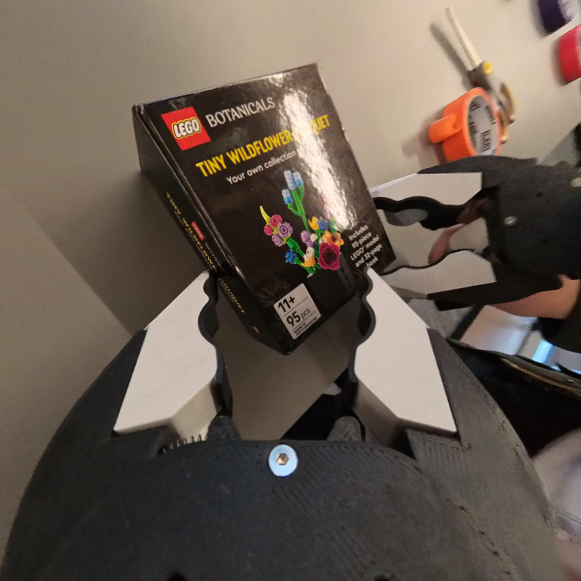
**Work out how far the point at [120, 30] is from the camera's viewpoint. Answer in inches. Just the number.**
5.7

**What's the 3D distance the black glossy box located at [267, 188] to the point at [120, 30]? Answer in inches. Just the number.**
5.4

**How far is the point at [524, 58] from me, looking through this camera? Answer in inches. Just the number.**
16.7

